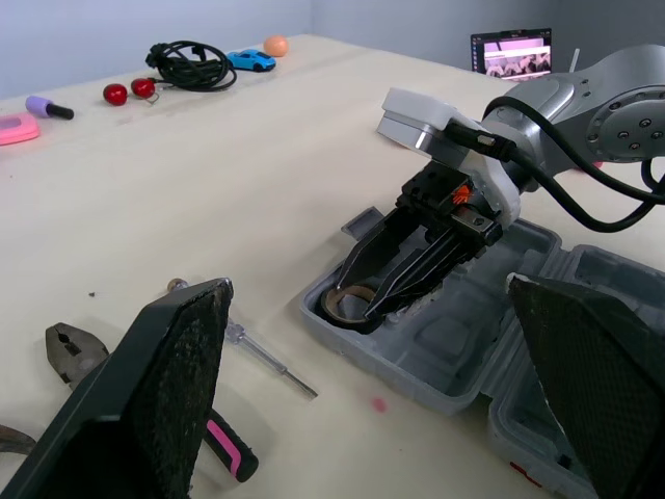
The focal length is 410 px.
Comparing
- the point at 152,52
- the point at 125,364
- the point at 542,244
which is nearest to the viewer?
the point at 125,364

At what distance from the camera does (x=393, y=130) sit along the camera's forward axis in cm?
21.2

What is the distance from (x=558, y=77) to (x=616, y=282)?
158mm

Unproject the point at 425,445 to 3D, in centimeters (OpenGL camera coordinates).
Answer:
(4.7, -10.2, -20.8)

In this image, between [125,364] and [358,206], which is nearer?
[125,364]

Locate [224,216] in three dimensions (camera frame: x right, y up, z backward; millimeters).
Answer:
(-95, 25, -361)

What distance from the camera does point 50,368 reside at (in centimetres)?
23.1

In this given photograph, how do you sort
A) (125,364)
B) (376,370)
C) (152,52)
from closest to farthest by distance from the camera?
1. (125,364)
2. (376,370)
3. (152,52)

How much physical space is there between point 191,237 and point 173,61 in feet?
1.34

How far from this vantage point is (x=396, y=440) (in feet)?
0.69

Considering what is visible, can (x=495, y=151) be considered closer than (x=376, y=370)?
Yes

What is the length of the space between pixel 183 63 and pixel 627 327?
0.68 meters

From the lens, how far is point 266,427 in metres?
0.21

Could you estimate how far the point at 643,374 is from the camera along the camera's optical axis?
0.197 feet

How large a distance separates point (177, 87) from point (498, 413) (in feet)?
2.07

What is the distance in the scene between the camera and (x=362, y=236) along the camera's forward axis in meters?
0.30

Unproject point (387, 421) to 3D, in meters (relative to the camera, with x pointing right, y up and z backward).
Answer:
(0.029, -0.094, -0.218)

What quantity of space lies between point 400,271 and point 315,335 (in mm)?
66

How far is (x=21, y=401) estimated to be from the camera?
0.21 metres

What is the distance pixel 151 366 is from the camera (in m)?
0.06

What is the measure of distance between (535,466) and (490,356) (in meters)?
0.06

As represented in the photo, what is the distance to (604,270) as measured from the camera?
0.31m

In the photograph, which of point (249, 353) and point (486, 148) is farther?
point (249, 353)
